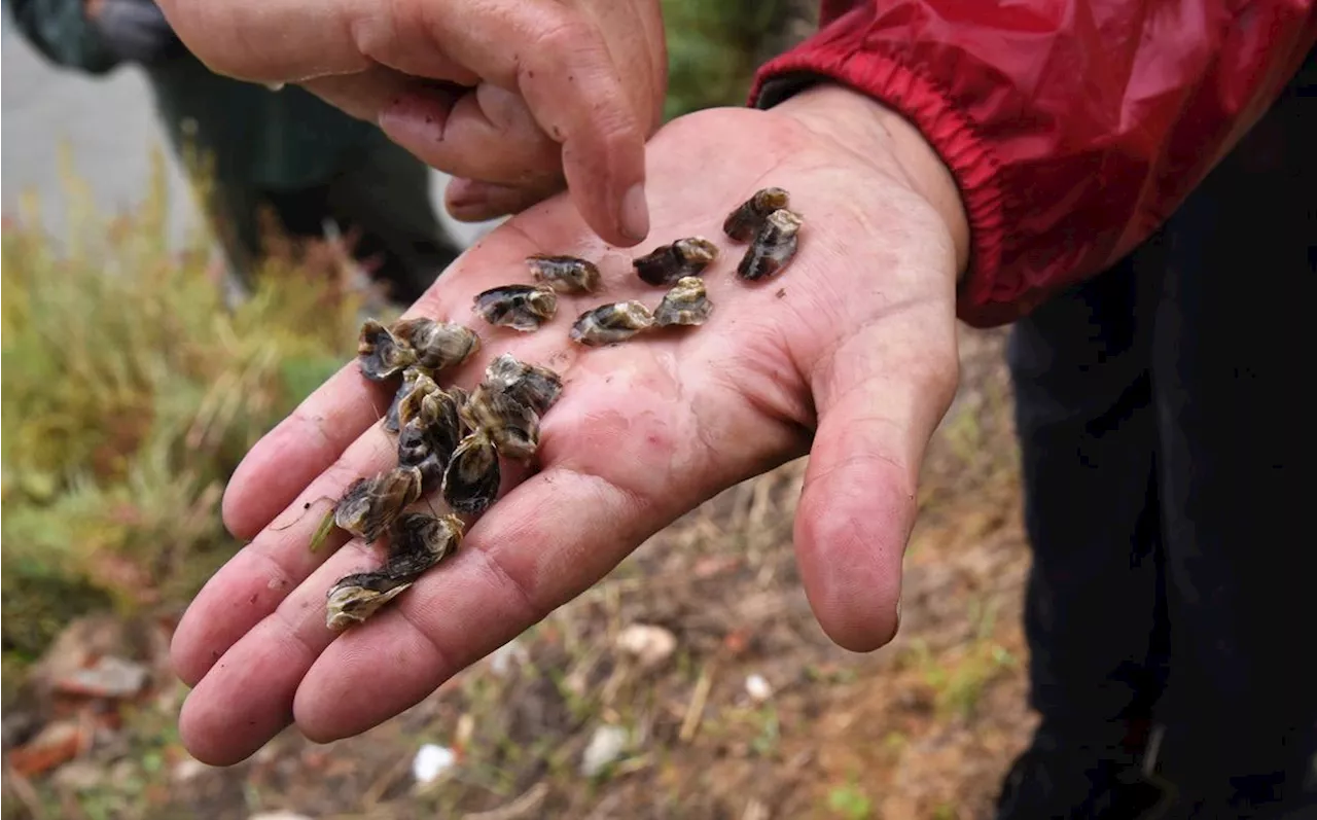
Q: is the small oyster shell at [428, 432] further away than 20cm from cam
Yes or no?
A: yes
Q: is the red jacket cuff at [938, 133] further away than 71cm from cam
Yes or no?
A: no
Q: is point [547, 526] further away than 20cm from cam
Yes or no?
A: yes
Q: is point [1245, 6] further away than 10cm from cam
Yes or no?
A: yes
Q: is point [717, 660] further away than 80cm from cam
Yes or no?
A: no
